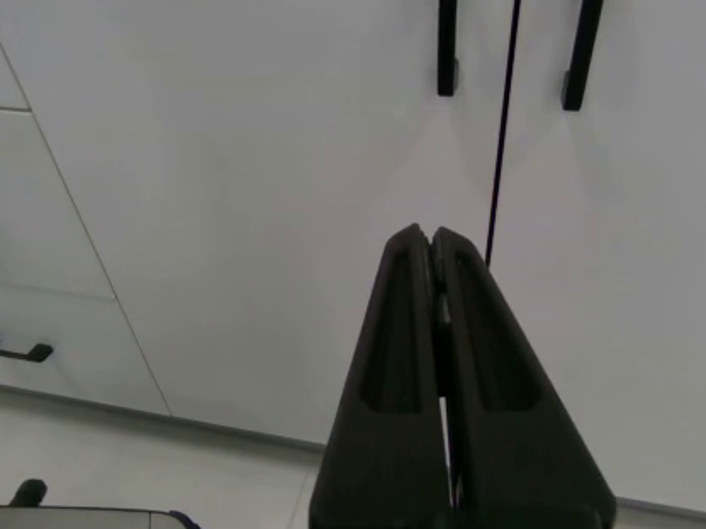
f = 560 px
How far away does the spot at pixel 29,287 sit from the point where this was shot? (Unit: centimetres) 64.6 cm
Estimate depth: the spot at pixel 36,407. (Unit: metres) 0.894 m
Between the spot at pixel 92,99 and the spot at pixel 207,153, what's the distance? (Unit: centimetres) 10.0 cm
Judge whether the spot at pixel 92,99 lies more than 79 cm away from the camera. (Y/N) N
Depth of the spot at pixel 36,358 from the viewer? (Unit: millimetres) 709 mm
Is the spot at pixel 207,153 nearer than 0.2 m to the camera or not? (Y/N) N
